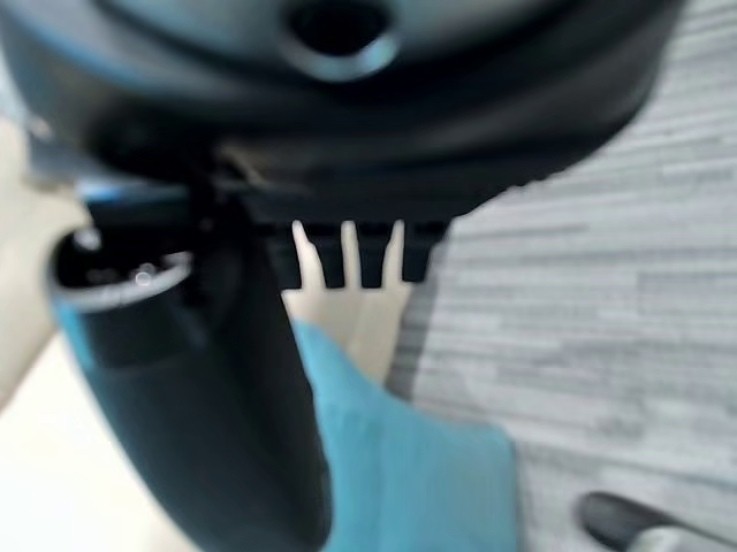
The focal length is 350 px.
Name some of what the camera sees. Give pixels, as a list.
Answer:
- blue cushion (415, 461)

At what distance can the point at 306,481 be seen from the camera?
8.3cm

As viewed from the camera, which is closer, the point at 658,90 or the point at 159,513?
the point at 159,513

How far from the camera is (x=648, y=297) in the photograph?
66.8 centimetres

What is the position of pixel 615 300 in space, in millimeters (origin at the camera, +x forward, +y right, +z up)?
(692, 493, -26)

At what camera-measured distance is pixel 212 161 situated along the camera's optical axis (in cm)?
5.2

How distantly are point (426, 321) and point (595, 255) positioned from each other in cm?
39.6

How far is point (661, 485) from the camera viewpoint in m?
0.530

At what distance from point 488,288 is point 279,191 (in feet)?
2.728

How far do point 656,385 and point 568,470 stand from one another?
0.694 feet

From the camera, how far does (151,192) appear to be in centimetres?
5.5

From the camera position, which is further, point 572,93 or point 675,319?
point 675,319

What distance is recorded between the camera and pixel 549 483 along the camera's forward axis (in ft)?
1.961

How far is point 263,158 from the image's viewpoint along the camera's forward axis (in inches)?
2.07

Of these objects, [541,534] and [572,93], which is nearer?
[572,93]

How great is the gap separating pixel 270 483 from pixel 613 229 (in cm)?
90.5

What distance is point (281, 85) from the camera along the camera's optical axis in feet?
0.139

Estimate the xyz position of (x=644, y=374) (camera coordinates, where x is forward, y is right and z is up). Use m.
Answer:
(0.612, 0.487, -0.153)
